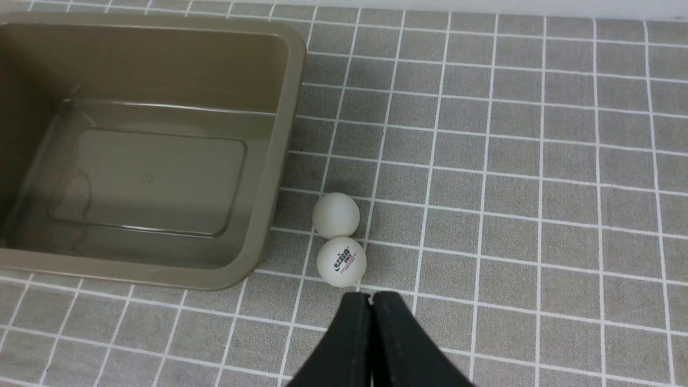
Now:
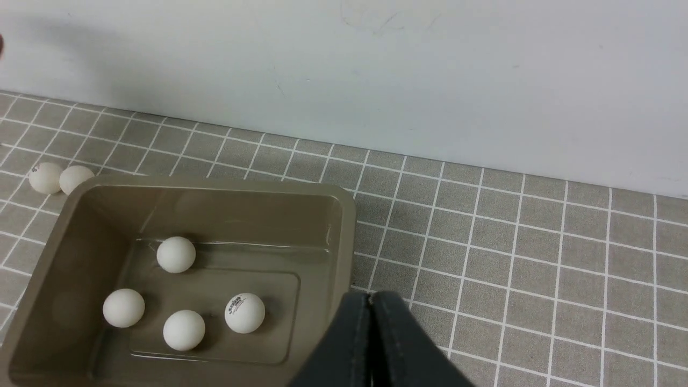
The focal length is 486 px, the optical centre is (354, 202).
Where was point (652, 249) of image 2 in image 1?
[645, 76]
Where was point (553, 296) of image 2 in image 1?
[539, 138]
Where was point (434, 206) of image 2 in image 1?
[397, 59]
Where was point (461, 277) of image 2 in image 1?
[434, 130]
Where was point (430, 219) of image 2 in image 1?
[394, 72]
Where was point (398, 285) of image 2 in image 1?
[362, 146]
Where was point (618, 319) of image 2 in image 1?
[613, 152]
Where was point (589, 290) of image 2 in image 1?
[578, 126]
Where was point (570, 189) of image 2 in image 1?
[550, 24]
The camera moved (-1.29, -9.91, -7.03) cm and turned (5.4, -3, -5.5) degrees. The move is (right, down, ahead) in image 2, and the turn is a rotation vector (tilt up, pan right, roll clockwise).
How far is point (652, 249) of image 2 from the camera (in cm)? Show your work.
In image 1: (645, 76)
Lens distortion: small
Without the rotation = (645, 76) rotated by (-5.4, 3, 5.5) degrees = (684, 150)
Disparity in y = 150 − 249 = -99 px
Pixels from centre = 150 − 202 = -52 px
Depth = (focal length × move down − pixels from centre × move ahead) ÷ disparity = (486 × (-9.91) − (-52) × (-7.03)) ÷ (-99) = (-4816.26 − 365.56) ÷ (-99) = -5181.82 ÷ (-99) = 52.3 cm
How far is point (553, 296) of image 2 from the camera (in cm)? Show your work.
In image 1: (539, 138)
Lens distortion: small
Without the rotation = (539, 138) rotated by (-5.4, 3, 5.5) degrees = (571, 203)
Disparity in y = 203 − 296 = -93 px
Pixels from centre = 203 − 202 = 1 px
Depth = (focal length × move down − pixels from centre × move ahead) ÷ disparity = (486 × (-9.91) − 1 × (-7.03)) ÷ (-93) = (-4816.26 − (-7.03)) ÷ (-93) = -4809.23 ÷ (-93) = 51.7 cm
